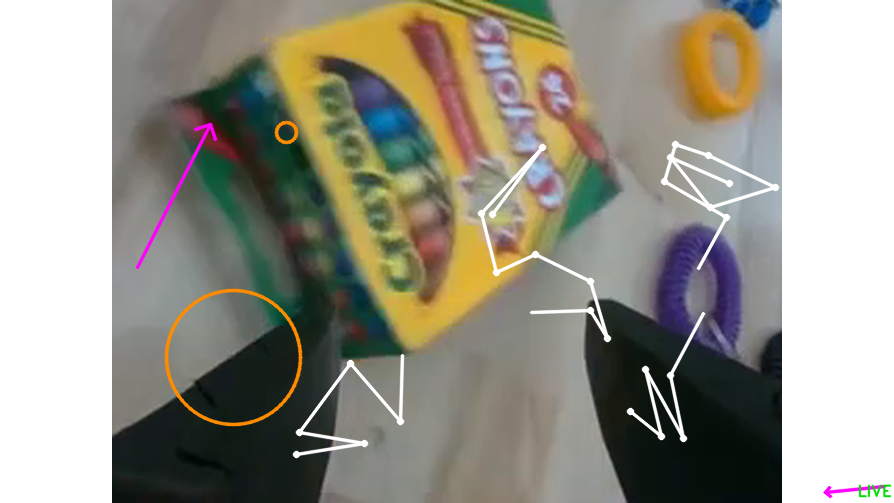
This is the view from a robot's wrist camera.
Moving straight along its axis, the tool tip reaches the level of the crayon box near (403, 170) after 0.05 m.
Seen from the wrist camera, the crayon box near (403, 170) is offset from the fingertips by 0.01 m to the left.
